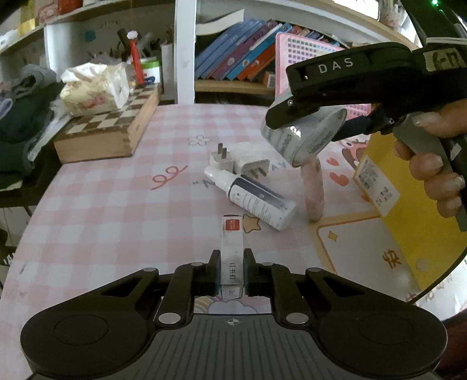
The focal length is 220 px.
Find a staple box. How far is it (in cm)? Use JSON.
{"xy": [231, 251], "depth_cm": 12.3}
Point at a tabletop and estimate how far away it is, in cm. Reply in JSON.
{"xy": [102, 210], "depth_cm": 22.9}
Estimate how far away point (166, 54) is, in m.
0.448
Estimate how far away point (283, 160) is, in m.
0.333
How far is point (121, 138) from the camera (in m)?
0.286
